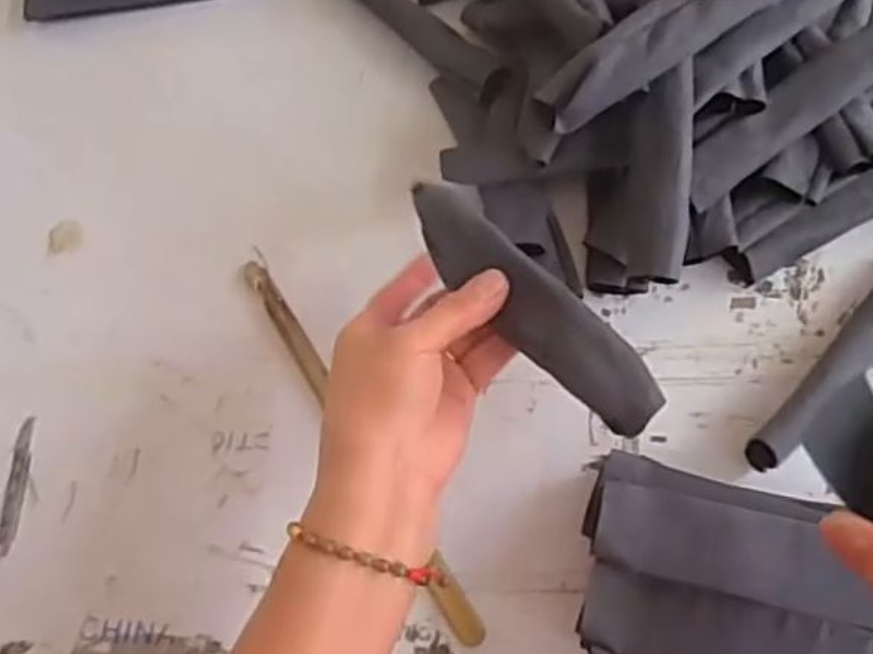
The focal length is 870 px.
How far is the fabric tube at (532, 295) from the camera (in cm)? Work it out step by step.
Edge pixels: (412, 193), (649, 424)
Actual size ≈ 16.2 cm
Size in the image = √((649 - 412)² + (424 - 193)²) = 331 px
Depth = focal length · actual size / size in the image = 870 · 16.2 / 331 = 42.6 cm
